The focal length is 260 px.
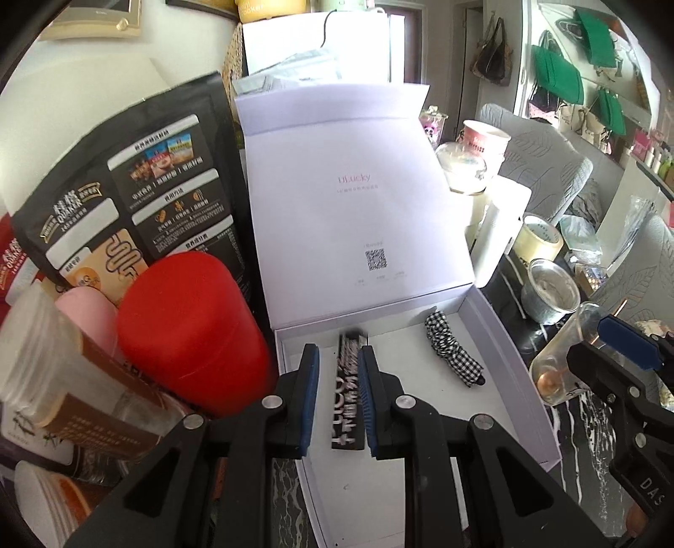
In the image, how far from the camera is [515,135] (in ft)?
1.630

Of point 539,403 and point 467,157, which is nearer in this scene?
point 539,403

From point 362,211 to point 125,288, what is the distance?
9.45 inches

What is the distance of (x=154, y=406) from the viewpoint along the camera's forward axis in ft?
0.361

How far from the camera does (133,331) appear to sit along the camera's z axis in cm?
12.6

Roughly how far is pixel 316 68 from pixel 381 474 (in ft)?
1.788

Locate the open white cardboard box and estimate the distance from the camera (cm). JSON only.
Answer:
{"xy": [500, 364], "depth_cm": 22.3}

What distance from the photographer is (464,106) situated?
6.599 ft

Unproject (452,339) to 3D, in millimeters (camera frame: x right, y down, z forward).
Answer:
(121, 56, 245)

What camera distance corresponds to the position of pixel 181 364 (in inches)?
5.09

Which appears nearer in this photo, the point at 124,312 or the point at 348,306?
the point at 124,312

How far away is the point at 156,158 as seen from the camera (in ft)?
0.506

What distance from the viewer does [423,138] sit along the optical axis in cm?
26.9

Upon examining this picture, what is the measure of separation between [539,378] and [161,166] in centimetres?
42.2

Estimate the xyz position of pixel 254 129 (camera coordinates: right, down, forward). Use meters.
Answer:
(-0.092, -0.176, 0.244)

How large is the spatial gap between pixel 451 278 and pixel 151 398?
27.8 cm

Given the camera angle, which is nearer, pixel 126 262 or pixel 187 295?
pixel 187 295

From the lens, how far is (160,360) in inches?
4.84
